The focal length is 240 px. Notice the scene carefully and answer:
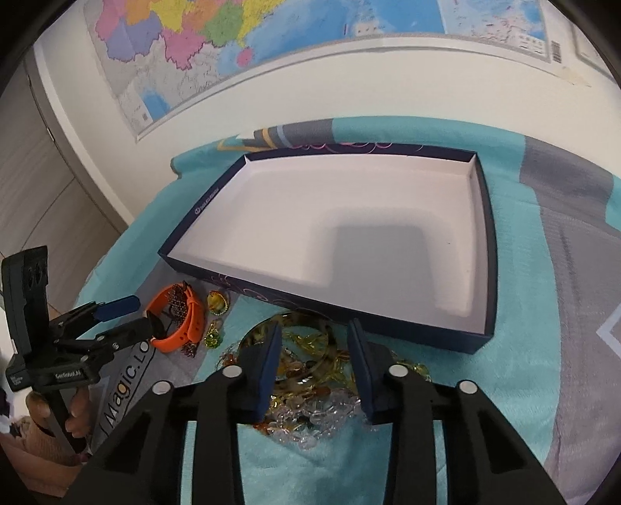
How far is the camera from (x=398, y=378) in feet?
0.232

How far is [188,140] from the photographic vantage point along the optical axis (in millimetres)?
433

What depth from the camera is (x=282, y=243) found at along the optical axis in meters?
0.211

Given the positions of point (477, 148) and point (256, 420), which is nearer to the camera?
point (256, 420)

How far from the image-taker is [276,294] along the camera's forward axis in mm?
150

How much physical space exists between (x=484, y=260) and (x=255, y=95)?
376 mm

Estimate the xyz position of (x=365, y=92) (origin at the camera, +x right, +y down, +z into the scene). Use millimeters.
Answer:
(66, -223, 237)

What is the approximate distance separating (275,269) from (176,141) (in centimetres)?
50.2

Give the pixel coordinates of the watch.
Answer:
(179, 319)

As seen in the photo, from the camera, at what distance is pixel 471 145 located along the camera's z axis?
20.5 cm

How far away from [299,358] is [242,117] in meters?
0.391

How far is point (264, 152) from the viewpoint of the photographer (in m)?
0.288

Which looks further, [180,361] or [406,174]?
[406,174]

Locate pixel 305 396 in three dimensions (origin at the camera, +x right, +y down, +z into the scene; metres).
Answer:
(-0.004, 0.069, 0.114)

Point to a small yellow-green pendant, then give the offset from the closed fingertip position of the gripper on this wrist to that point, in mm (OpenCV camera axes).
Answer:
(217, 301), offset (-80, -9, 56)

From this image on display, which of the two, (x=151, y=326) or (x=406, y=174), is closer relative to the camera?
(x=151, y=326)

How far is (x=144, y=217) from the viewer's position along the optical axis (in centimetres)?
39.2

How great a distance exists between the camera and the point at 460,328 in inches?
4.80

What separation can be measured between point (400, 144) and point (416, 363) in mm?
203
